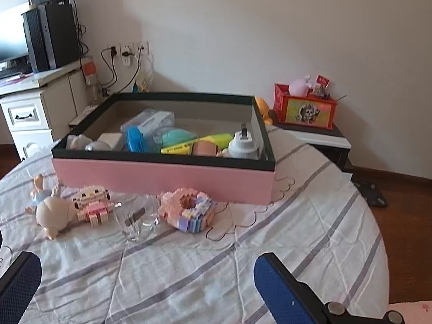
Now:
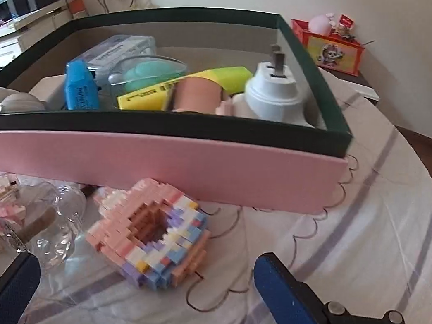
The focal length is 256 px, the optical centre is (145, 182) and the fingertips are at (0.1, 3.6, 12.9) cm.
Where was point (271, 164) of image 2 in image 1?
[240, 177]
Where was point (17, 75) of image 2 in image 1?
[85, 129]
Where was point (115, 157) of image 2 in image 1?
[167, 175]
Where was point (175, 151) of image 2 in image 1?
[197, 172]
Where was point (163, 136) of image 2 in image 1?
[192, 165]
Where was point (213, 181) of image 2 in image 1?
[215, 188]
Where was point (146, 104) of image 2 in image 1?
[178, 152]
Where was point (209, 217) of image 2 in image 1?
[213, 202]
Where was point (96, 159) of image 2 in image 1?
[156, 177]
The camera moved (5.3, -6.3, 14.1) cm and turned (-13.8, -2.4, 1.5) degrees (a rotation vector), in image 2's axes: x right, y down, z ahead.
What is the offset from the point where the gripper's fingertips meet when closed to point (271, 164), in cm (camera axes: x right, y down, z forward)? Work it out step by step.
Same point in image 1: (240, 177)
Lens distortion: noticeable, but triangulation still works here
Without the rotation = (240, 177) rotated by (13.8, 2.4, -1.5) degrees = (255, 110)
Shift in y = 110 − 164 = -54 px
Pixels from centre = 110 − 182 = -72 px
Depth = (focal length × move down − pixels from centre × move ahead) ÷ shift = (256 × (-6.3) − (-72) × 14.1) ÷ (-54) = (-1612.8 − (-1015.2)) ÷ (-54) = -597.6 ÷ (-54) = 11.1 cm
Right of the camera ≈ 6.0 cm
Down from the camera ≈ -0.9 cm
Offset = (right, down, depth) − fingertips = (6.0, -0.9, 11.1) − (0.1, 3.6, 12.9) = (5.9, -4.5, -1.8) cm
Between the fingers? no
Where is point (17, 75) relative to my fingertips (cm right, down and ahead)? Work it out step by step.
Same point in image 1: (85, 129)
Lens distortion: too large to triangulate
Depth by eye ≈ 22.8 cm
Right of the camera ≈ -13.5 cm
Down from the camera ≈ -11.3 cm
Offset = (right, down, depth) − fingertips = (-13.5, -11.3, 22.8) − (0.1, 3.6, 12.9) = (-13.6, -14.9, 9.9) cm
Between the fingers? no
